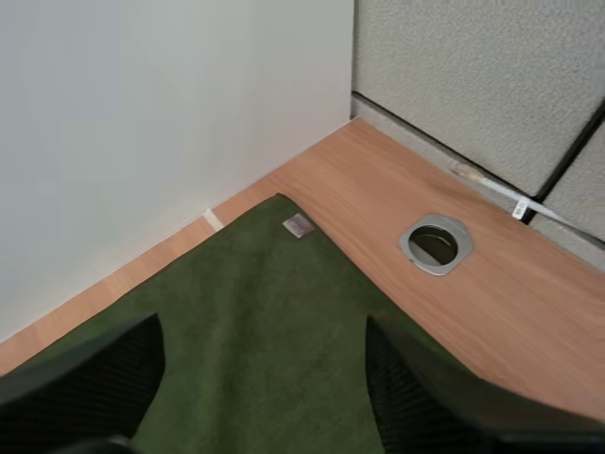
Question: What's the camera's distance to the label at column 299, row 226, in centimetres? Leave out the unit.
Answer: 45.2

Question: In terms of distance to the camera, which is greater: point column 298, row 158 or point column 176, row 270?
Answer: point column 298, row 158

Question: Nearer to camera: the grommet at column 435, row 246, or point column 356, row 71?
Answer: grommet at column 435, row 246

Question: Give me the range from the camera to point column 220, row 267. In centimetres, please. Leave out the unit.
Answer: 42.8

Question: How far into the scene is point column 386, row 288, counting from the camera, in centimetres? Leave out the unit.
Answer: 40.0

